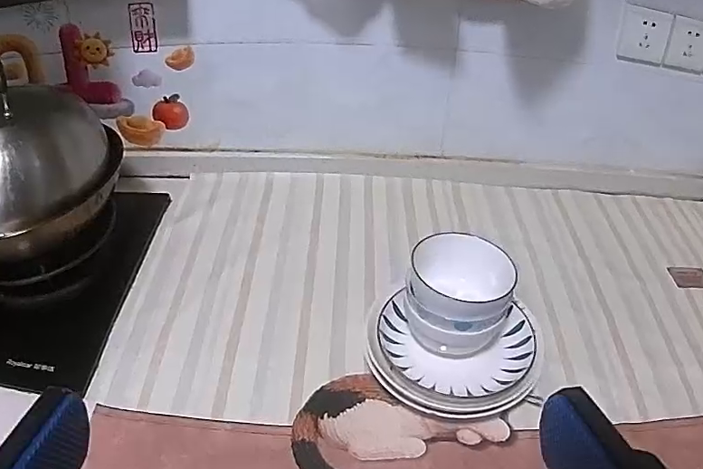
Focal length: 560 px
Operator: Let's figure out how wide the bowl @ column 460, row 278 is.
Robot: 10.7 centimetres
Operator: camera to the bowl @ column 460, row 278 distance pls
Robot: 56.8 centimetres
